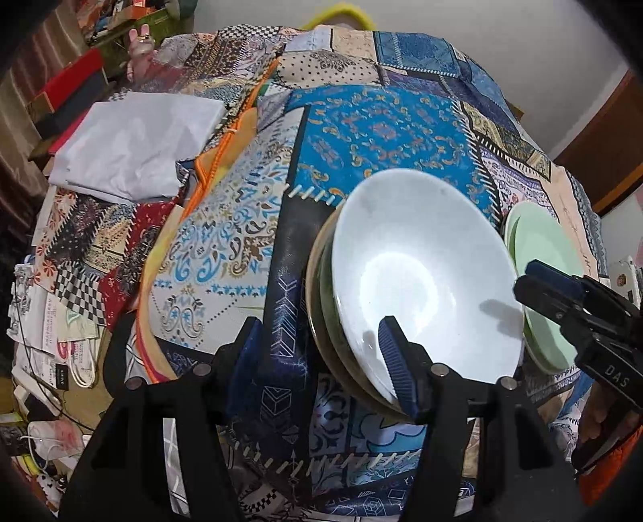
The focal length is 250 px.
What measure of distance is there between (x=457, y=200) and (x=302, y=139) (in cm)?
15.1

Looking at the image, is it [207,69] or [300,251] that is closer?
[300,251]

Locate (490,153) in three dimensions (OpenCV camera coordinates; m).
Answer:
(0.235, -0.148, 0.262)

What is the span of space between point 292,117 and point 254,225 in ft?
0.485

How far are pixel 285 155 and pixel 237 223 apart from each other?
0.075m

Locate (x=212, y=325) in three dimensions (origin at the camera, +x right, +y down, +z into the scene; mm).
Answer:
(-75, 45, 153)

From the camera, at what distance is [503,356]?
0.392 ft

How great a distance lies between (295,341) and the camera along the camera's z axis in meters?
0.143

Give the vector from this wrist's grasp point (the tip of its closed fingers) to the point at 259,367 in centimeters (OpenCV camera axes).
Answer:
(-3.7, 2.9, 0.3)

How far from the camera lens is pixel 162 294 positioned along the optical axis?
6.80 inches

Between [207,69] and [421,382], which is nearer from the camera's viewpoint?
[421,382]

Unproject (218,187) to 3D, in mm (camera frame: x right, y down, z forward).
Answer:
(-108, -74, 232)

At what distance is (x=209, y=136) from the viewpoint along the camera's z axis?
39.4cm

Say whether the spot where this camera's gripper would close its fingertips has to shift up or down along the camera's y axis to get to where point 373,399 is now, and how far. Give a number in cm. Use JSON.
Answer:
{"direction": "down", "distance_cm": 3.2}

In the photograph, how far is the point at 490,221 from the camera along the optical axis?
8.40 inches

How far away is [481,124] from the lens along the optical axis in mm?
278

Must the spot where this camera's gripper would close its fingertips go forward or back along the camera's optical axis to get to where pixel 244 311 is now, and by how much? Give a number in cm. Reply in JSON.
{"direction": "forward", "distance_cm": 2.2}

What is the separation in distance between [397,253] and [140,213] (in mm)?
351

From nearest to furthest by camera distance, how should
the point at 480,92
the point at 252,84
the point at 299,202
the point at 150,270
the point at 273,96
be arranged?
the point at 299,202 < the point at 150,270 < the point at 273,96 < the point at 252,84 < the point at 480,92

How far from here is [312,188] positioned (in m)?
0.190

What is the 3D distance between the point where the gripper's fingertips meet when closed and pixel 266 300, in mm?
42

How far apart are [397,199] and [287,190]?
0.291 feet

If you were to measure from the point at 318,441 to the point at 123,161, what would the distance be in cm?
56.5

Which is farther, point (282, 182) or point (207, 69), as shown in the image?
point (207, 69)

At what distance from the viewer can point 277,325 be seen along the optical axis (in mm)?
145

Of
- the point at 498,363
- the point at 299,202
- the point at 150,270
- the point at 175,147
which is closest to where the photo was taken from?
the point at 498,363

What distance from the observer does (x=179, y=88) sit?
47.6 cm
